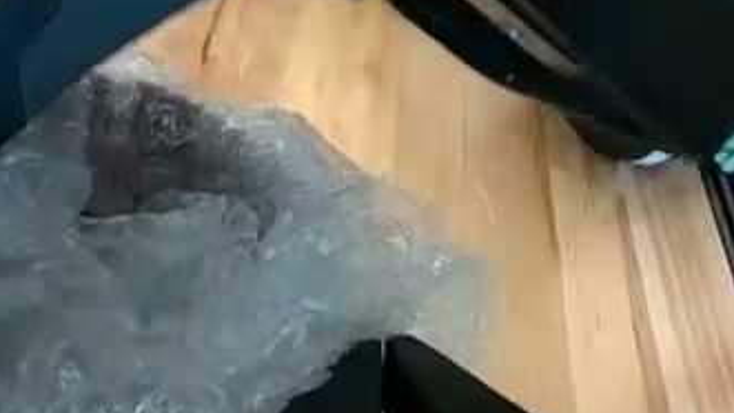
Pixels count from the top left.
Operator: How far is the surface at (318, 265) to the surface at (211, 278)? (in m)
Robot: 0.021 meters
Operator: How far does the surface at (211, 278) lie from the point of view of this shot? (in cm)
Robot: 12.4 centimeters
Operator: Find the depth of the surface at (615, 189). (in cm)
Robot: 38.8 centimeters
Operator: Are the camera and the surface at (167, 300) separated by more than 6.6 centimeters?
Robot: yes
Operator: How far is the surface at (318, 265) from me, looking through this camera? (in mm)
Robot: 134 millimeters
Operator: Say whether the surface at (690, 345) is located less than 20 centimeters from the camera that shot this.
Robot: no
